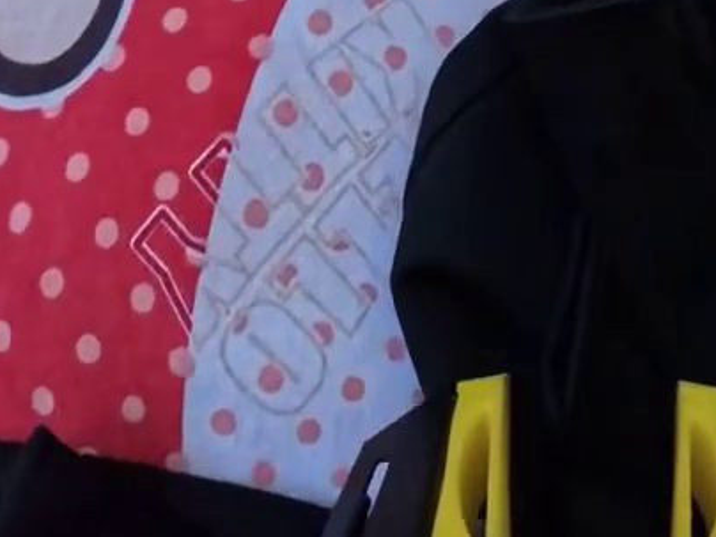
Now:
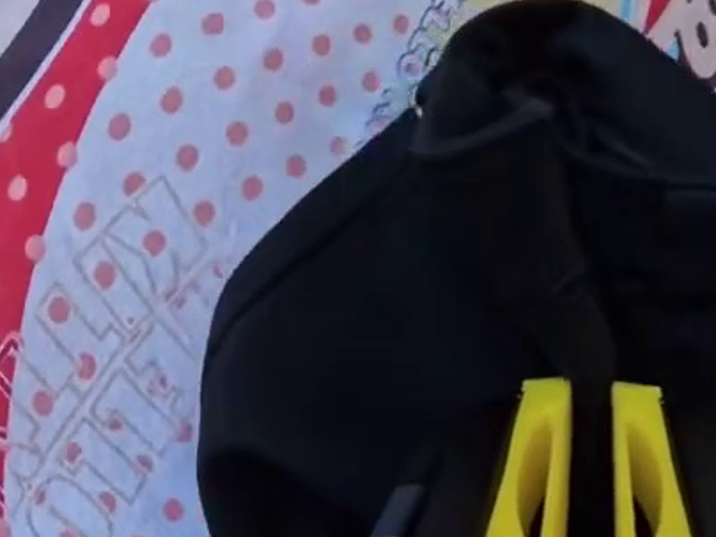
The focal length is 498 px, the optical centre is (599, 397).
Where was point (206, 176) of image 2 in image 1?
[447, 1]
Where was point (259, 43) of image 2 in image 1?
out of view
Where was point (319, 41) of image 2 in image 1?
out of view
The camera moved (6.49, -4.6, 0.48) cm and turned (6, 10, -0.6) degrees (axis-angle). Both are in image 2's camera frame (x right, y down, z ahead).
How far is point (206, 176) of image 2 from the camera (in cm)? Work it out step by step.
Match in image 1: (447, 1)
Lens distortion: too large to triangulate
Depth by eye ≈ 13.6 cm
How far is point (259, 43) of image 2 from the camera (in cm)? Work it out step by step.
Match in image 1: out of view, so can't triangulate
Depth by eye ≈ 13.3 cm
